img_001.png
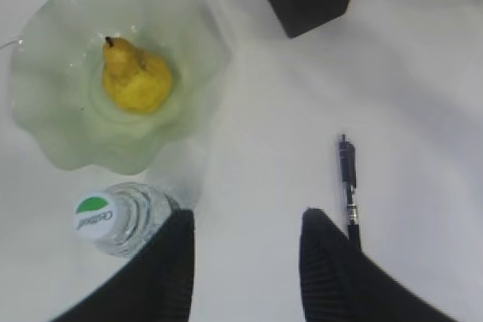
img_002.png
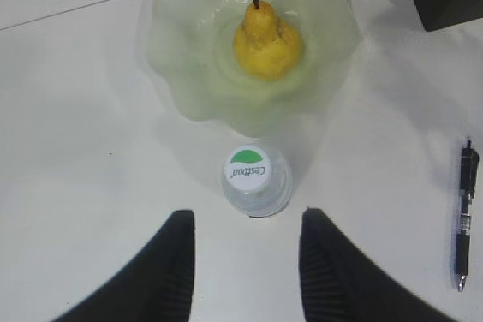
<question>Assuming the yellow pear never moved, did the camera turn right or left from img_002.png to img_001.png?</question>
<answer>right</answer>
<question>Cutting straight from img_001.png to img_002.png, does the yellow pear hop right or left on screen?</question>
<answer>right</answer>
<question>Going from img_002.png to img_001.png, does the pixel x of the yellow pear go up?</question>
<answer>no</answer>
